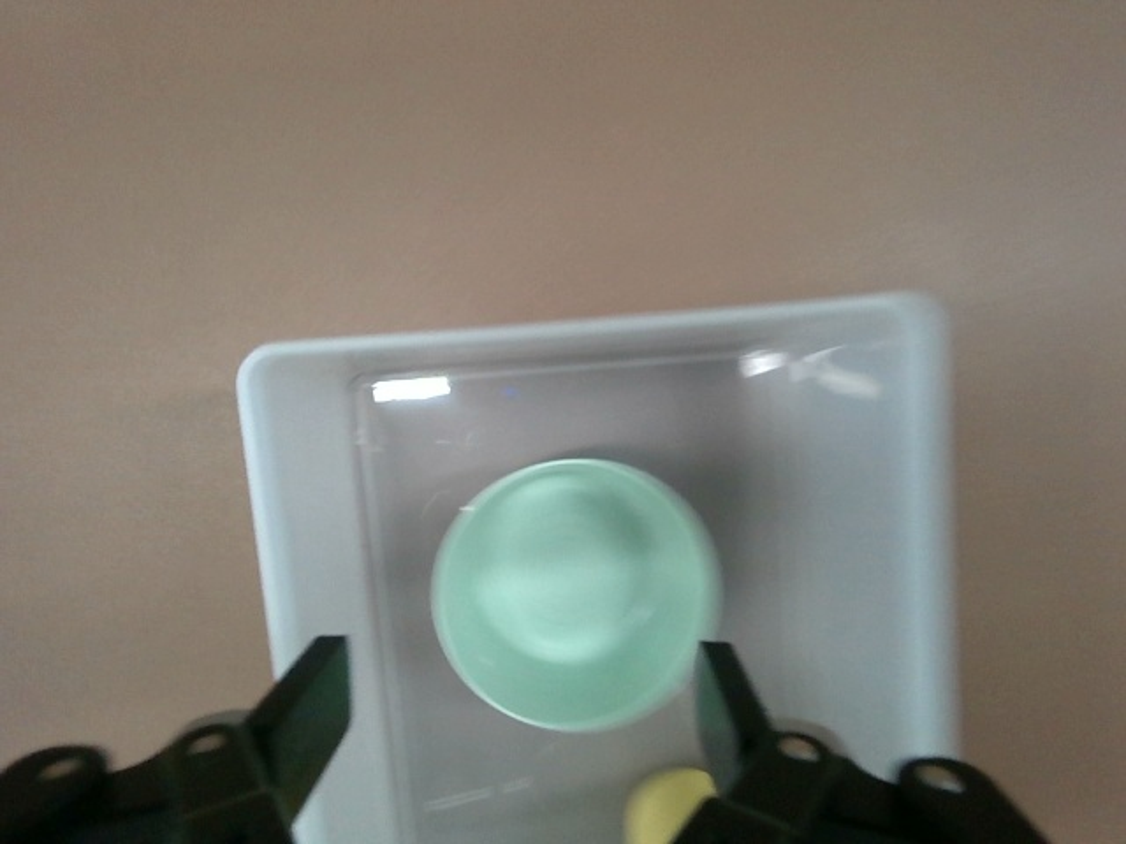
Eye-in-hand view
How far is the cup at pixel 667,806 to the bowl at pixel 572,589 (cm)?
11.7 cm
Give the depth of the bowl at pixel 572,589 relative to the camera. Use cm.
34.9 cm
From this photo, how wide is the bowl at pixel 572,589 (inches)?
5.8 in
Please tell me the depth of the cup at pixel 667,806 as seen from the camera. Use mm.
338 mm
